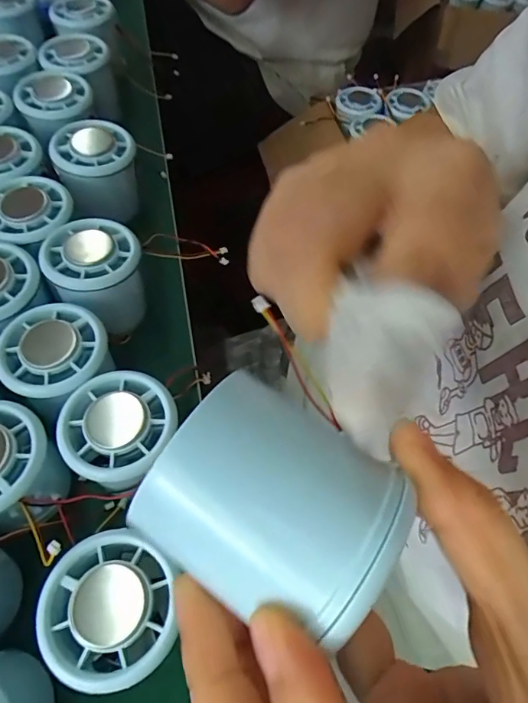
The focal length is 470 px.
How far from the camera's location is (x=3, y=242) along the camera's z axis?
0.927 ft

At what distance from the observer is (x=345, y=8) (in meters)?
0.617

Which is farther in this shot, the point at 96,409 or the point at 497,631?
the point at 96,409

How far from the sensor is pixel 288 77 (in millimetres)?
683

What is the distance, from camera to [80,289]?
266 mm

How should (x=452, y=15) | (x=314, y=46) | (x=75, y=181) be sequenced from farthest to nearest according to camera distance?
(x=452, y=15), (x=314, y=46), (x=75, y=181)

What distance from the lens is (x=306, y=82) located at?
2.267 feet

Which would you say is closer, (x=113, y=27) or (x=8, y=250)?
(x=8, y=250)

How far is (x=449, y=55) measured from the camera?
0.882 metres

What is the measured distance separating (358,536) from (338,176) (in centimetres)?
9.3

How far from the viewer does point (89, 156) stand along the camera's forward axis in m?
0.323

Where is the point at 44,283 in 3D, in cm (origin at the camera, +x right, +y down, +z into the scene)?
(-13.2, -4.1, 28.1)

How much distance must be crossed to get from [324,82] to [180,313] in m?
0.538

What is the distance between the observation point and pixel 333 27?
62.9 cm

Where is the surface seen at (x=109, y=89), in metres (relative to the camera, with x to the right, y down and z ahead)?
(-0.138, -0.236, 0.420)

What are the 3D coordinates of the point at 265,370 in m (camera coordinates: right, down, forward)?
(0.002, 0.020, 0.486)

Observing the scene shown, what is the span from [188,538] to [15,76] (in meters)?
0.421

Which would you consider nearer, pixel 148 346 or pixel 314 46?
pixel 148 346

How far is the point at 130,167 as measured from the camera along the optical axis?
1.083ft

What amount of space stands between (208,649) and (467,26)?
1.090 m

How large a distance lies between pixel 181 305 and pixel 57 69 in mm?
226

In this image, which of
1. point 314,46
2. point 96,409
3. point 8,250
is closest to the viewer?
point 96,409

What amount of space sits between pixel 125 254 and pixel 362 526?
0.231 metres
